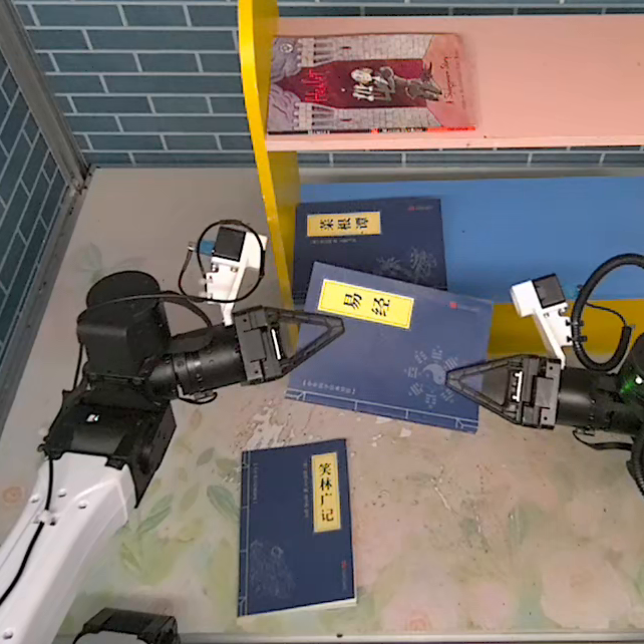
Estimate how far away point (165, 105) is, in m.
1.186
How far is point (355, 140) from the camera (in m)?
0.698
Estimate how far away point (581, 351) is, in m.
0.727
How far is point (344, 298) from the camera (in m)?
0.715
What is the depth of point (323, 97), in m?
0.726
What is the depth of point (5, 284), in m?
1.077
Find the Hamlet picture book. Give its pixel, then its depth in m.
(343, 83), 0.738 m
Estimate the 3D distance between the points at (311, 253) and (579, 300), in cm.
35.0
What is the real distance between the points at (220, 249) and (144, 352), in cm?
12.3
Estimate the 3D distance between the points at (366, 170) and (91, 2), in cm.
49.6
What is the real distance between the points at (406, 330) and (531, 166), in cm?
64.9
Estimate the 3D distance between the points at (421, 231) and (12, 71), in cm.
67.6
